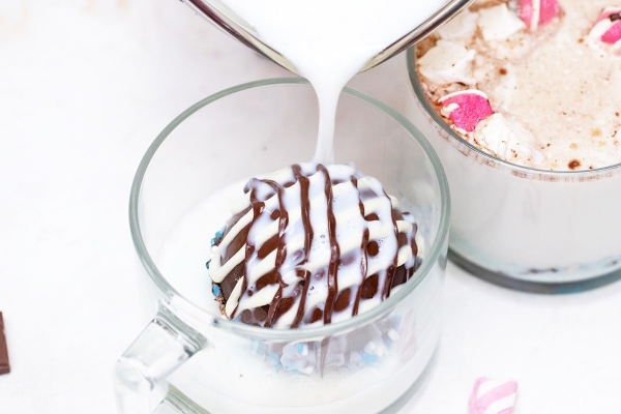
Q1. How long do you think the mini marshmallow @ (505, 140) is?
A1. Roughly 2.2 cm.

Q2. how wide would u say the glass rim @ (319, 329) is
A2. roughly 8.6 cm

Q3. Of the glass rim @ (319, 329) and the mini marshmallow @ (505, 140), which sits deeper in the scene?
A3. The mini marshmallow.

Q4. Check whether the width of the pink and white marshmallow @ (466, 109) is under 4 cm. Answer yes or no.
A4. yes

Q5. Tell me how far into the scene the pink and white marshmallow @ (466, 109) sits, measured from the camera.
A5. The camera is 43.6 cm from the pink and white marshmallow @ (466, 109).

